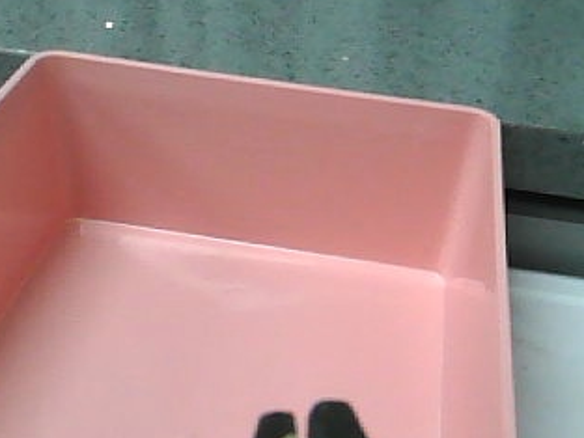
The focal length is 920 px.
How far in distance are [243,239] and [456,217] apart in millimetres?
119

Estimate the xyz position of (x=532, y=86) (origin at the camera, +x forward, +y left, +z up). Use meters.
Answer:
(0.507, -0.133, 0.073)

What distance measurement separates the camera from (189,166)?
1.621 ft

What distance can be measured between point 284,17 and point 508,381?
0.32 metres

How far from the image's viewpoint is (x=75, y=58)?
473mm

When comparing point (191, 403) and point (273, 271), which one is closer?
point (191, 403)

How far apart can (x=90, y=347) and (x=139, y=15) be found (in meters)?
0.21

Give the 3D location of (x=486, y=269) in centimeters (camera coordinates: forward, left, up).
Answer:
(38.0, -8.0, -2.1)

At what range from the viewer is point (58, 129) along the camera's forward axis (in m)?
0.49

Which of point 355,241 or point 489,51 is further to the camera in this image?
point 489,51

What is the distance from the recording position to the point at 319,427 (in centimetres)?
10.6

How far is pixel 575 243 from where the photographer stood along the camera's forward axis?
20.35 inches

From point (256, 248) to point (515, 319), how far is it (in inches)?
5.75

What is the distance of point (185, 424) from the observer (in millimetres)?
403

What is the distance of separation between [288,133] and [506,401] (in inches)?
8.50

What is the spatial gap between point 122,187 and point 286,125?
103 mm

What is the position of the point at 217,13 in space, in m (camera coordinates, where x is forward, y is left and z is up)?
(0.558, 0.045, 0.124)

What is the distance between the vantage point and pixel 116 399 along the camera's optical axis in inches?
16.16

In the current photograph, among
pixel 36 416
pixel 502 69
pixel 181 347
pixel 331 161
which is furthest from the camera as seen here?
pixel 502 69

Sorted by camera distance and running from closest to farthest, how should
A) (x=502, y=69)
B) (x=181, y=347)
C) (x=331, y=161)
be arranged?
(x=181, y=347) < (x=331, y=161) < (x=502, y=69)

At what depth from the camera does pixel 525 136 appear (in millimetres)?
471

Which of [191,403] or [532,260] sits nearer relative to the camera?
[191,403]

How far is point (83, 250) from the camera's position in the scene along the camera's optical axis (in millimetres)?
499
